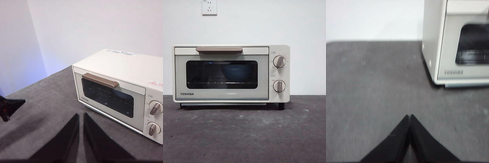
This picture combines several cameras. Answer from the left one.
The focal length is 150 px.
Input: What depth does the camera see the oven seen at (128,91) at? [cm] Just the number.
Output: 44.8
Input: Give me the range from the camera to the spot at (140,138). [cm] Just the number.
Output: 50.2
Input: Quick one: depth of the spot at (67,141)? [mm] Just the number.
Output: 79
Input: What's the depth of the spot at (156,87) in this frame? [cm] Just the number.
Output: 38.4
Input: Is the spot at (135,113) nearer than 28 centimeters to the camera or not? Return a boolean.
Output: false
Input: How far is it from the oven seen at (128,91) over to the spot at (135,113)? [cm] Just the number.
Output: 7.4
